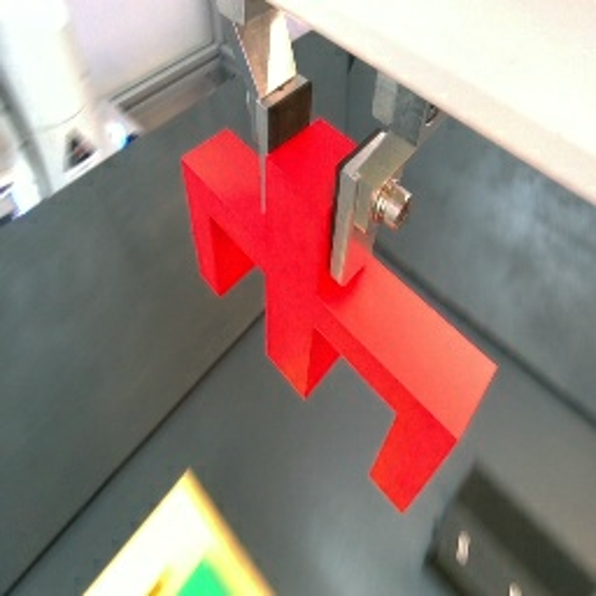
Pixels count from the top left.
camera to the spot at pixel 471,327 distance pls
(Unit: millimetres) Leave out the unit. 479
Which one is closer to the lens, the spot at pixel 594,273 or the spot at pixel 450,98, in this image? spot at pixel 450,98
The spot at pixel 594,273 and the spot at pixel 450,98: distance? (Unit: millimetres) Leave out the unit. 460
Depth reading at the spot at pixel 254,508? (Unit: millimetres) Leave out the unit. 371
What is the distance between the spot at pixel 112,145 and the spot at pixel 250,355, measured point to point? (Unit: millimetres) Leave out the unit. 301
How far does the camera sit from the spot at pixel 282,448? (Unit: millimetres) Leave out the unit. 401
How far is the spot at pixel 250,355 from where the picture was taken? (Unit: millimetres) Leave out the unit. 457
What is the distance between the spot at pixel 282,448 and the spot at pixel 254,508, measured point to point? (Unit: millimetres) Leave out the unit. 56
